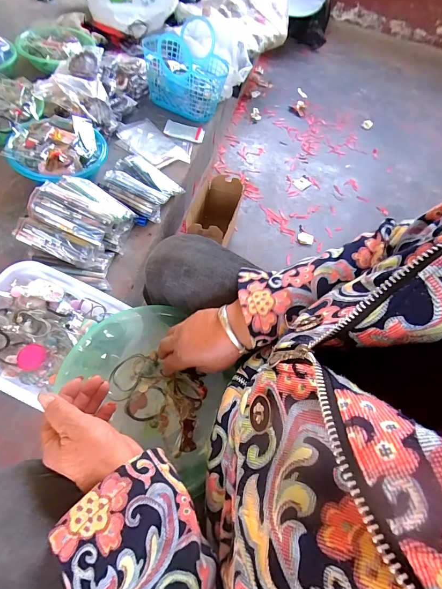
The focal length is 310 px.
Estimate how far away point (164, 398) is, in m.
0.440
